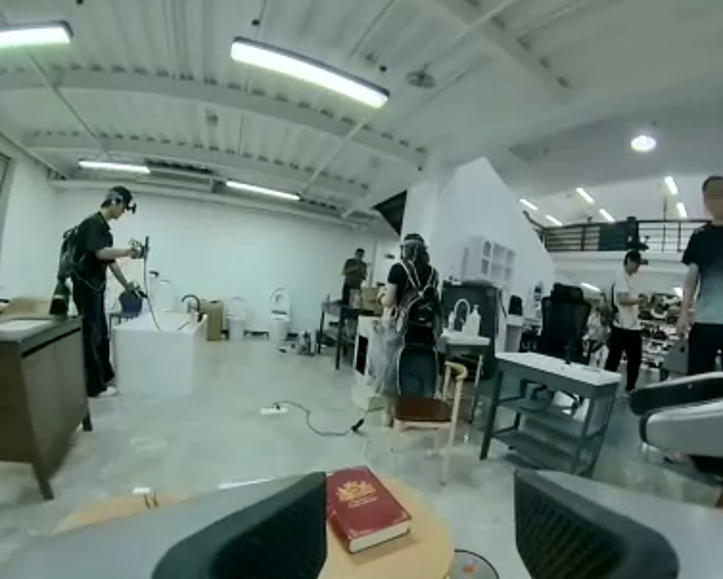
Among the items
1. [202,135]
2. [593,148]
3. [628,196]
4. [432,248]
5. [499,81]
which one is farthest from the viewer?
[628,196]

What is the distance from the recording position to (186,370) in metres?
2.431

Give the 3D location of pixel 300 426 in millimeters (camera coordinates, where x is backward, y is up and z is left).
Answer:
(-2076, -1028, 501)

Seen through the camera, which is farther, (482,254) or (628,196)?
(628,196)

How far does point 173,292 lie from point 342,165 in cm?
373.9

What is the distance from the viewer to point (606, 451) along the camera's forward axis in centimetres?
135.4

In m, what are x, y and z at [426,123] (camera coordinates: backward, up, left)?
(-2.861, 1.766, -0.617)

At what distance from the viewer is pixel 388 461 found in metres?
1.646

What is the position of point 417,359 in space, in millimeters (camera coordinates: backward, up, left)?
(-1972, -493, -386)

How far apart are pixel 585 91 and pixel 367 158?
9.119 ft

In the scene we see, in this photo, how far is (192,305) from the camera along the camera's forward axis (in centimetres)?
305.6

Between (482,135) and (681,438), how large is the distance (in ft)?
10.335

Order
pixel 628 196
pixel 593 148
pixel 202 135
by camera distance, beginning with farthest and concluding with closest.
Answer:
pixel 628 196 > pixel 593 148 > pixel 202 135

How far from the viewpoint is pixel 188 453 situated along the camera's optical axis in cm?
153.4

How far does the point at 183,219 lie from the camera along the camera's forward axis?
5193 millimetres

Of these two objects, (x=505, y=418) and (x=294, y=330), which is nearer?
(x=505, y=418)

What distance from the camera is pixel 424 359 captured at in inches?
77.79

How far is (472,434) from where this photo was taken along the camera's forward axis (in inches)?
81.91

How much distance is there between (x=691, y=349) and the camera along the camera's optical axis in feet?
3.424

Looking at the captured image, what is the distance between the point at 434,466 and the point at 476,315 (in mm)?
1398

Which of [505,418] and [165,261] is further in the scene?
[165,261]

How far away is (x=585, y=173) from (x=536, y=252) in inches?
84.48

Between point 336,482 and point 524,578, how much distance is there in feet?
2.967
